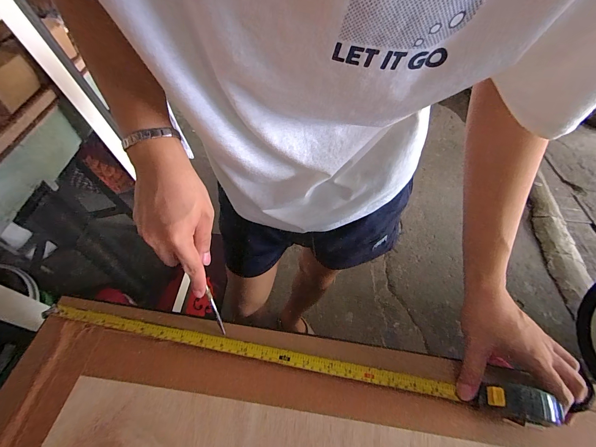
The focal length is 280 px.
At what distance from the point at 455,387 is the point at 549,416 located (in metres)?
0.082

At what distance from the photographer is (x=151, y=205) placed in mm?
290

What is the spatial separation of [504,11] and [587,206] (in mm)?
2068

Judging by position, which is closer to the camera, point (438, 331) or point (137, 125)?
point (137, 125)

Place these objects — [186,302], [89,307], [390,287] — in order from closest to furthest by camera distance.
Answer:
[89,307] < [186,302] < [390,287]

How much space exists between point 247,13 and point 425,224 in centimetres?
142.6

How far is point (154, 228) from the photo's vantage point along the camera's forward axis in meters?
0.287

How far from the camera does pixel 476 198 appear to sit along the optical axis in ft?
1.104

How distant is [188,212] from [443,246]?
136.8 centimetres

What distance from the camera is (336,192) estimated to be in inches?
15.82

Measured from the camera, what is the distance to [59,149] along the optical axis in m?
0.691

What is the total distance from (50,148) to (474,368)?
2.998 ft

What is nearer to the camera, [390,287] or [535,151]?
[535,151]

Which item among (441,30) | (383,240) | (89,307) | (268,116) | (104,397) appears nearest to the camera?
(441,30)

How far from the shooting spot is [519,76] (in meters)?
0.208

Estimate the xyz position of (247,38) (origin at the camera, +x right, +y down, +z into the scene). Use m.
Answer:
(-0.034, -0.127, 0.194)

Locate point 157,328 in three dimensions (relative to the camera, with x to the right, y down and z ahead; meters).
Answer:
(-0.175, 0.130, 0.354)

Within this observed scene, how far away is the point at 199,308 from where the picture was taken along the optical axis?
1.123m

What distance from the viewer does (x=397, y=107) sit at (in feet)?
0.774

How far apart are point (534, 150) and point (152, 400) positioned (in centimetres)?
48.8

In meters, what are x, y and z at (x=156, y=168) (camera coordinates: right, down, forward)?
(-0.144, -0.056, 0.289)

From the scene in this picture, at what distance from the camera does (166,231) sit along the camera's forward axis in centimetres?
28.5

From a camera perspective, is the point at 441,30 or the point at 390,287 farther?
the point at 390,287
